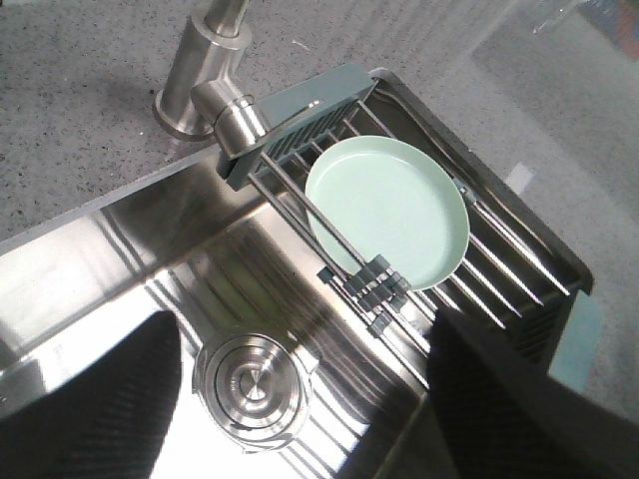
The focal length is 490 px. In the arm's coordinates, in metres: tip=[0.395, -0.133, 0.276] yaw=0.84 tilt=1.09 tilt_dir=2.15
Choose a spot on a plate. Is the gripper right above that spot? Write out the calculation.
Plate: pixel (389, 210)
Going straight down, the gripper lands: below the image
Gap right in the image ≈ 0.230 m
Gap up in the image ≈ 0.295 m
Image right, in the arm's axes = (cos(yaw), sin(yaw)) = (cos(0.84), sin(0.84)) = (0.667, 0.745)
Image up, in the arm's axes = (-sin(yaw), cos(yaw)) = (-0.745, 0.667)
Move = gap right · image right + gap up · image up = 0.230 · (0.667, 0.745) + 0.295 · (-0.745, 0.667) = (-0.066, 0.368) m
Goal = tip + move = (0.395, -0.133) + (-0.066, 0.368) = (0.329, 0.235) m
Distance to move = √((-0.066)² + 0.368²) = 0.374 m
Lined up (within 0.02 m)? 0.374 ≥ 0.02, so no
